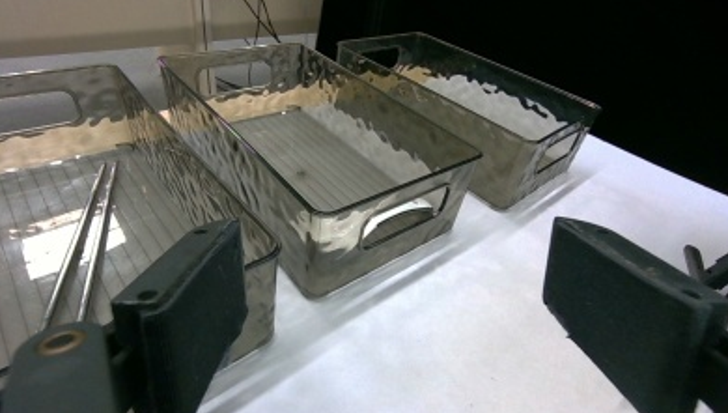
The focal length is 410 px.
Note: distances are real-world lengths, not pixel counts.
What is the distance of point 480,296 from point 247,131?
0.944 feet

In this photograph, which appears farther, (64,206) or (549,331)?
(64,206)

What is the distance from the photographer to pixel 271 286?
20.9cm

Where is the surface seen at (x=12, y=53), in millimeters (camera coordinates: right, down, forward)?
(-1120, -487, 1286)

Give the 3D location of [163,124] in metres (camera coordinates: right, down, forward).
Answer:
(-0.141, -0.058, 0.285)

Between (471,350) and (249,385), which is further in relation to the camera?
(471,350)

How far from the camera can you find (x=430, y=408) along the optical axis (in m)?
0.225

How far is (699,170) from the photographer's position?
696 mm

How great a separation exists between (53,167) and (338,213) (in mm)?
272

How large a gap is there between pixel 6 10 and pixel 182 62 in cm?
131.2

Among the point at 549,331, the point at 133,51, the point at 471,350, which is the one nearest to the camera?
the point at 471,350

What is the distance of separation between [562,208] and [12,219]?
466 mm

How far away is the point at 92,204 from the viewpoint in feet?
1.004

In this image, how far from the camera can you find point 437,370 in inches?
9.58

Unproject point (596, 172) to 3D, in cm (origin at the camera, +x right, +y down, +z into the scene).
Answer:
(27.3, -4.0, 47.4)

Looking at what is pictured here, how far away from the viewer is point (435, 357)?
25.0 centimetres

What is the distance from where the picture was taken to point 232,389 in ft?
0.712

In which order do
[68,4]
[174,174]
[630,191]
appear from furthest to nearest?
[68,4] > [630,191] > [174,174]

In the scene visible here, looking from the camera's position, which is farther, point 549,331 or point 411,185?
point 549,331

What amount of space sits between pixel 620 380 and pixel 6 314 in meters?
0.297

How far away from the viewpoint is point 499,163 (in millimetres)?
367

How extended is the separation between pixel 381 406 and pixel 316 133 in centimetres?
30.1

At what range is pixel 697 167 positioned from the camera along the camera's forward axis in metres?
0.697
